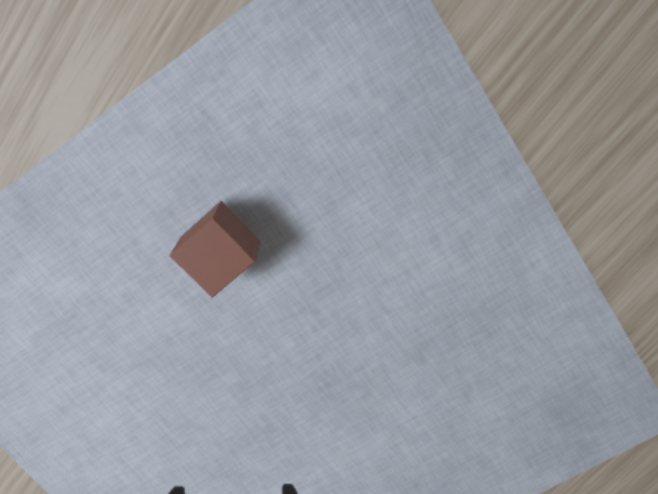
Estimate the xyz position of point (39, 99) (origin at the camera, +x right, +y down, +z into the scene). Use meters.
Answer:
(-0.145, -0.074, 0.308)

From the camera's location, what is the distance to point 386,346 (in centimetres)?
36.0

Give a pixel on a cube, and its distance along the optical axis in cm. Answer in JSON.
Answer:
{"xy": [216, 249], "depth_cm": 30.5}

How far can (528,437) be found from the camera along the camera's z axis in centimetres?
38.3

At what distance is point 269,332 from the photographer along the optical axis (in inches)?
13.97

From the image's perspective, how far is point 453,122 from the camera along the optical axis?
31.8 centimetres

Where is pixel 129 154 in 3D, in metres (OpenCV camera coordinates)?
(-0.102, -0.047, 0.318)

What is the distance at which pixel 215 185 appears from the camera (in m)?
0.325

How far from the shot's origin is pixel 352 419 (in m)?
0.376

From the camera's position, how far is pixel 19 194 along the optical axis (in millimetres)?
323

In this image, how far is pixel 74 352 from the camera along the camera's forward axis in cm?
35.6
